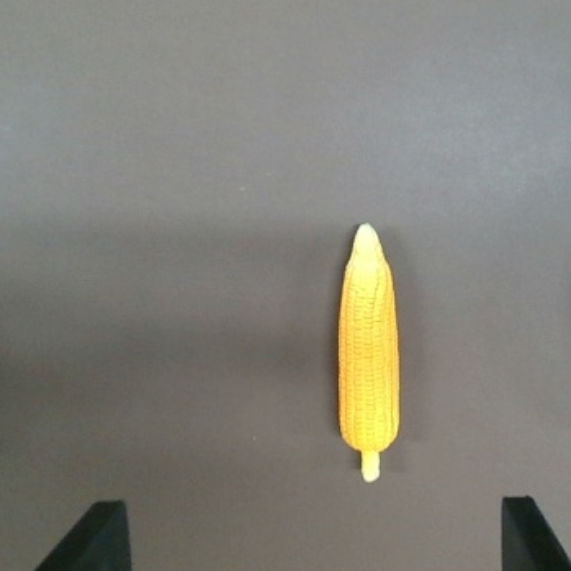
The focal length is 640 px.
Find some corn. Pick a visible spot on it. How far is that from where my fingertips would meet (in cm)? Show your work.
Where the fingertips would meet: pixel (317, 507), depth ~ 16.4 cm
Corn: pixel (370, 349), depth ~ 48.3 cm
Forward = object depth - fingertip depth = 48.3 - 16.4 = 31.9 cm
Right of the fingertips ~ 2.0 cm
Down from the fingertips ~ -0.5 cm
Total distance = sqrt(forward**2 + right**2 + down**2) = sqrt(31.9**2 + 2.0**2 + (-0.5)**2) = 32.0 cm
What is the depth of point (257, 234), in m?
0.525
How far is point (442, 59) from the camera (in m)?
0.497
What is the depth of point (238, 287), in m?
0.532
